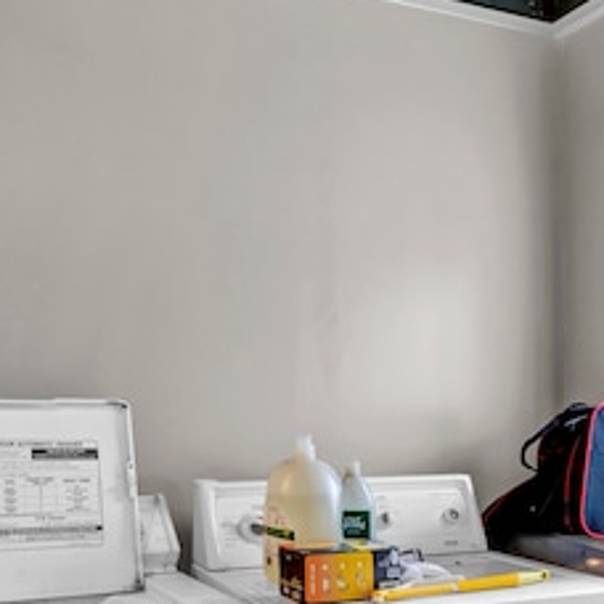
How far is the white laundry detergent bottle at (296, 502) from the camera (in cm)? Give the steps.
Edges: (308, 436), (278, 586)
Real size ≈ 31.9 cm
Size in pixels = √((308 - 278)² + (586 - 436)²) = 153 px
Focal length ≈ 840 px
Distance = focal length × real size / size in pixels = 840 × 31.9 / 153 = 175.1 cm
